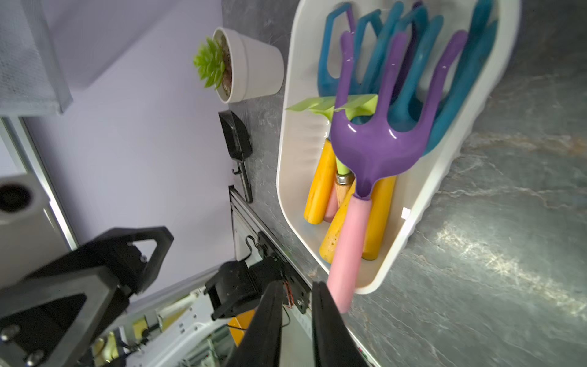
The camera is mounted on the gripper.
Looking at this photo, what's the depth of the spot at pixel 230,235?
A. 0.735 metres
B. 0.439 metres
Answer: A. 0.735 metres
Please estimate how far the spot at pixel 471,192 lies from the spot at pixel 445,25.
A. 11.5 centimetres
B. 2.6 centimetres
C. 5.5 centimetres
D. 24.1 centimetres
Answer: A. 11.5 centimetres
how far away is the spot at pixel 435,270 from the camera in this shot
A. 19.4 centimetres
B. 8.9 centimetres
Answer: A. 19.4 centimetres
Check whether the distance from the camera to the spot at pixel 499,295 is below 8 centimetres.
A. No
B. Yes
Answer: A. No
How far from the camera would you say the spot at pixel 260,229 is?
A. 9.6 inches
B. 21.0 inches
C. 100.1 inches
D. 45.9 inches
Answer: B. 21.0 inches
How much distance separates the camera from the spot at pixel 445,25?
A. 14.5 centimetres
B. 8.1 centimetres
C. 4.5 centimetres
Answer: A. 14.5 centimetres
